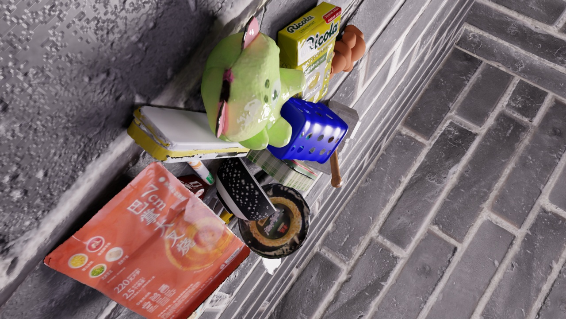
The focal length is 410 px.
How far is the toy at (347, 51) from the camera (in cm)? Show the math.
Edge pixels: (362, 31), (330, 78)
Actual span parallel to the image plane ≈ 11.3 cm
Span in pixels = √((362 - 330)² + (78 - 31)²) = 57 px
Distance from the camera = focal length · actual span / span in pixels = 410 · 11.3 / 57 = 81.3 cm
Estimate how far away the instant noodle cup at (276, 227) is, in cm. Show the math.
Edge pixels: (274, 183), (274, 259)
Actual span parallel to the image plane ≈ 14.9 cm
Span in pixels = 259 - 183 = 76 px
Distance from the camera = focal length · actual span / span in pixels = 410 · 14.9 / 76 = 80.4 cm
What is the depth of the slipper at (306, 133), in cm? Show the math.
Edge pixels: (304, 100), (305, 160)
Actual span parallel to the image plane ≈ 13.4 cm
Span in pixels = √((305 - 304)² + (160 - 100)²) = 60 px
Distance from the camera = focal length · actual span / span in pixels = 410 · 13.4 / 60 = 91.6 cm
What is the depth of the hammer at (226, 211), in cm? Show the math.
Edge pixels: (219, 216), (265, 172)
Actual span parallel to the image plane ≈ 12.7 cm
Span in pixels = √((265 - 219)² + (216 - 172)²) = 64 px
Distance from the camera = focal length · actual span / span in pixels = 410 · 12.7 / 64 = 81.4 cm
